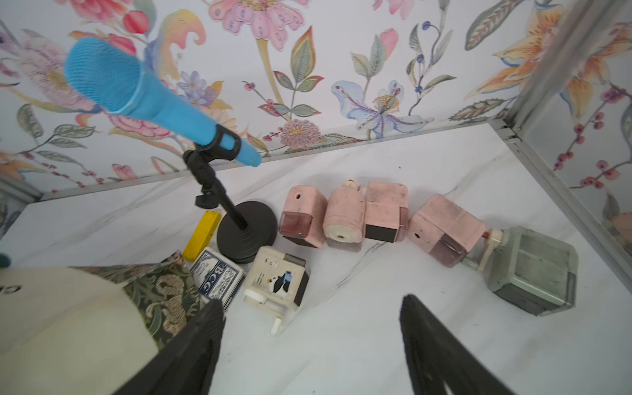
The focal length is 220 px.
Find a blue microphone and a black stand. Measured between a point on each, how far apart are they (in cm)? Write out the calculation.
Blue microphone: at (130, 92), depth ≈ 17.0 cm
Black stand: at (247, 234), depth ≈ 37.9 cm
Difference across the image ≈ 14.6 cm
Depth difference = 37.9 - 17.0 = 20.9 cm
Total distance = √(difference across the image² + depth difference²) = √(14.6² + 20.9²) = 25.5 cm
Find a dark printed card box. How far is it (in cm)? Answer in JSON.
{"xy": [219, 278], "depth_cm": 34.7}
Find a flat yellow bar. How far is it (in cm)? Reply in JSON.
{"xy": [201, 234], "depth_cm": 40.3}
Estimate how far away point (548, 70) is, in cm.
39.1
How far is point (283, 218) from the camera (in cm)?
33.2
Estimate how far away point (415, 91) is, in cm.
41.6
